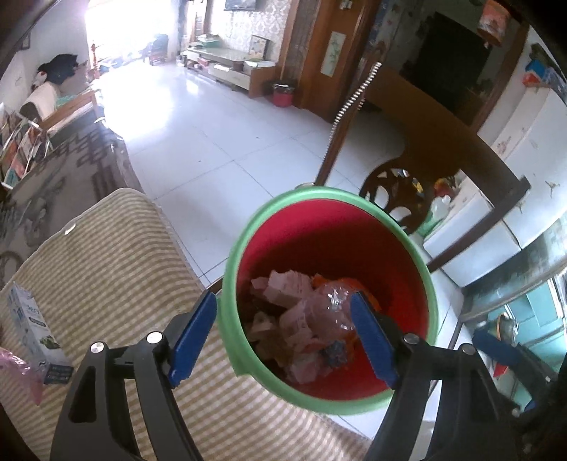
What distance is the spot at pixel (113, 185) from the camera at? The spot at pixel (113, 185) sits about 0.27 m away.
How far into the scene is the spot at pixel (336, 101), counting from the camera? About 1.74 m.
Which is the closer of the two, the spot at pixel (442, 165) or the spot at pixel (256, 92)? The spot at pixel (442, 165) is closer to the camera.
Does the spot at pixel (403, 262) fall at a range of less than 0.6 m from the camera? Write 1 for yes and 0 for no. 1
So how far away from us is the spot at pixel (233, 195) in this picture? Estimated at 1.24 m.
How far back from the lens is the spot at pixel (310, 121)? 1.87 m or so.
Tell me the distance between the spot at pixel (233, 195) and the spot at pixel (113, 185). I get 0.98 m.
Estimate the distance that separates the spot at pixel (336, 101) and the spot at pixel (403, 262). 2.03 m or so.
